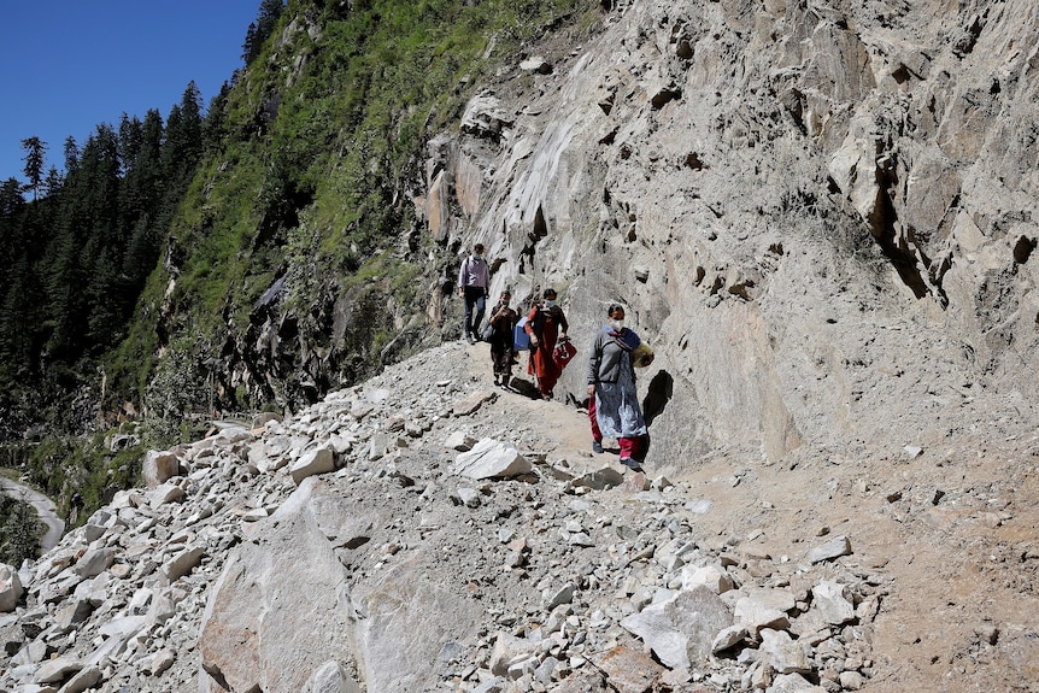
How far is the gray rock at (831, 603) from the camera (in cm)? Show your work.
Endpoints: (834, 581), (834, 625)
Actual span ≈ 25.3 cm
Span in pixels = 625 - 581 = 44 px
Focal length ≈ 720 px
Distance from the camera = focal length × actual span / span in pixels = 720 × 25.3 / 44 = 414.0 cm
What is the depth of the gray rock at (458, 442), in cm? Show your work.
Endpoints: (444, 442), (476, 442)
Actual span ≈ 37.6 cm
Span in pixels = 476 - 444 = 32 px
Distance from the camera = focal length × actual span / span in pixels = 720 × 37.6 / 32 = 846.0 cm
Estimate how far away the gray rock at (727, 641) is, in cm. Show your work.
Endpoints: (711, 646), (747, 632)
Actual span ≈ 22.1 cm
Span in pixels = √((747 - 711)² + (646 - 632)²) = 39 px
Distance from the camera = focal length × actual span / span in pixels = 720 × 22.1 / 39 = 408.0 cm
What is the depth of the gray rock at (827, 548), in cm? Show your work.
Endpoints: (808, 558), (850, 543)
Actual span ≈ 28.2 cm
Span in pixels = √((850 - 808)² + (558 - 543)²) = 45 px
Distance from the camera = focal length × actual span / span in pixels = 720 × 28.2 / 45 = 451.2 cm
